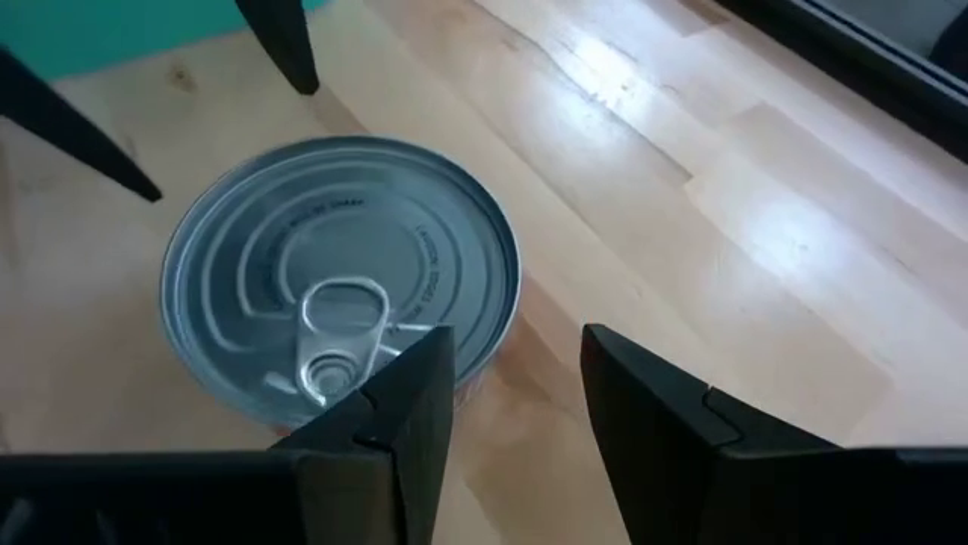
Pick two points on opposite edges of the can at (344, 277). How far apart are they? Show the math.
Physical size ≈ 8.1 cm
Edges: (160, 305), (517, 252)
Apparent size = √((517 - 160)² + (305 - 252)²) = 361 px
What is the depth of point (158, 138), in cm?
18.0
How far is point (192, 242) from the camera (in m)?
0.112
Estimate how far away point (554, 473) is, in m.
0.133
